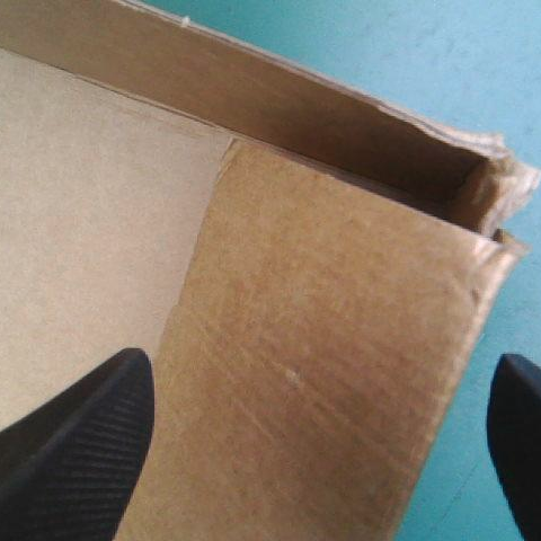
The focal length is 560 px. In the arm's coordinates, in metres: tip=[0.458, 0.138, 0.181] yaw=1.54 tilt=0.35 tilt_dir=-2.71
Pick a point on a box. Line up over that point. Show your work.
Box: pixel (177, 194)
Where the gripper would land: (357, 313)
Error right in the image ≈ -0.074 m
Error up in the image ≈ 0.046 m
Image right, in the arm's axes = (cos(yaw), sin(yaw)) = (cos(1.54), sin(1.54)) = (0.031, 1.000)
Image up, in the arm's axes = (-sin(yaw), cos(yaw)) = (-1.000, 0.031)
Move = error right × image right + error up × image up = -0.074 × (0.031, 1.000) + 0.046 × (-1.000, 0.031) = (-0.048, -0.073) m
Goal = tip + move = (0.458, 0.138) + (-0.048, -0.073) = (0.410, 0.065) m
Length of the move = √((-0.048)² + (-0.073)²) = 0.087 m
Lined up already (within 0.02 m)? 0.087 ≥ 0.02, so no
